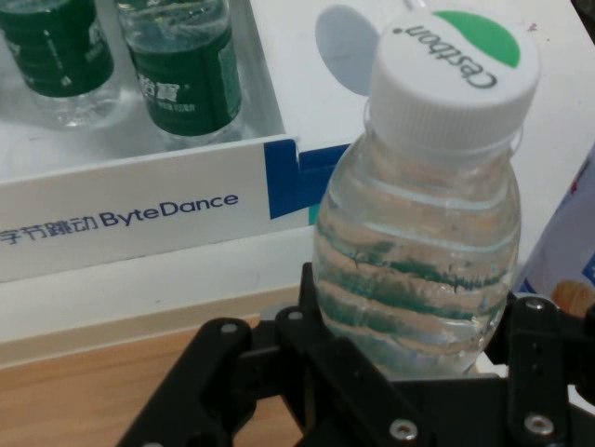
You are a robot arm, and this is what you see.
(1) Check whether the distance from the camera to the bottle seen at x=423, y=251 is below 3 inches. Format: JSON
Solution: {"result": false}
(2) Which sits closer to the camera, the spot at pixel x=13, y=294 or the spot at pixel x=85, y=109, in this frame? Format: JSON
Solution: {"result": "spot at pixel x=13, y=294"}
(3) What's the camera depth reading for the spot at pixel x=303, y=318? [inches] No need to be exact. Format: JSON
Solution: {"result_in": 6}
